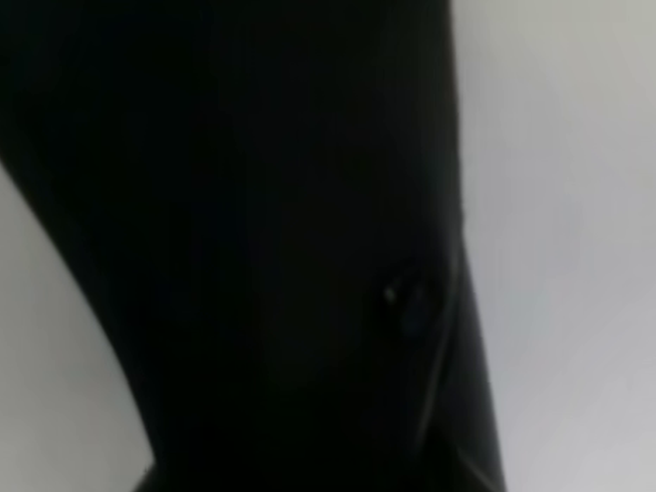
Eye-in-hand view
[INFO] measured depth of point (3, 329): 13.9 inches.
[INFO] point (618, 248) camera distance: 11.2 inches.
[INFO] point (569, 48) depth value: 11.0 inches.
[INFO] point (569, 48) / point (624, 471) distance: 5.7 inches.
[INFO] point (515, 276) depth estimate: 11.6 inches.
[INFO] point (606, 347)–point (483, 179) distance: 2.8 inches.
